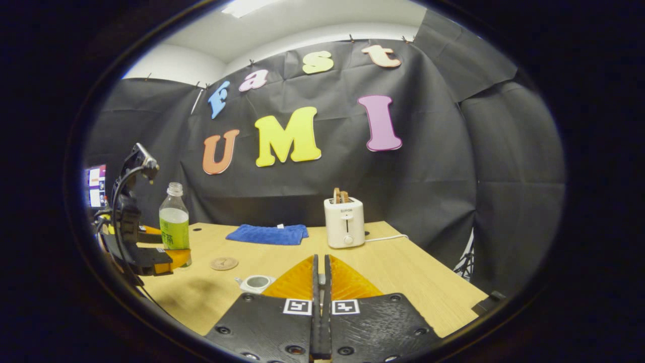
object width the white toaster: 12.3 cm.
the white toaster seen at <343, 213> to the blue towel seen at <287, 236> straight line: 28.7 cm.
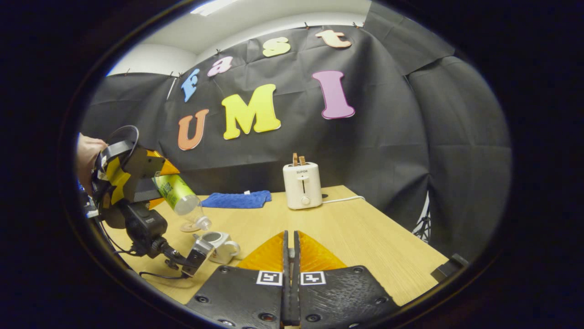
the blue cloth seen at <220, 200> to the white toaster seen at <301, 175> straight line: 44.5 cm.
